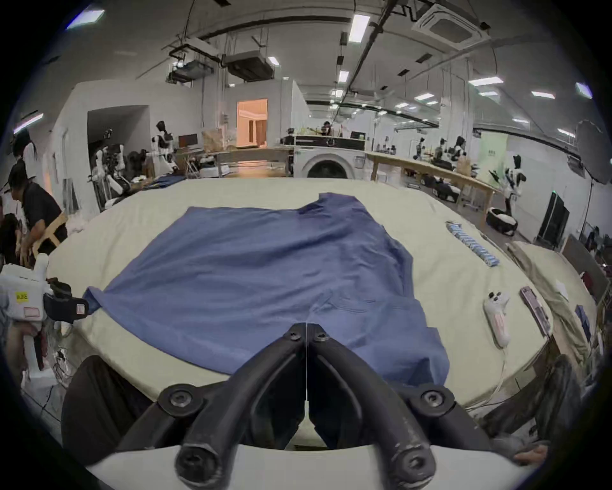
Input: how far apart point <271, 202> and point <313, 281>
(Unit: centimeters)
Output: Best guess: 42.9 centimetres.
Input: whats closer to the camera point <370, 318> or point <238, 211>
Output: That would be point <370, 318>.
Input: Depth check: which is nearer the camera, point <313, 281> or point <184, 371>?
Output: Point <184, 371>, I think.
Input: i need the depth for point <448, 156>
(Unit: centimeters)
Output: About 299.6 centimetres from the camera.
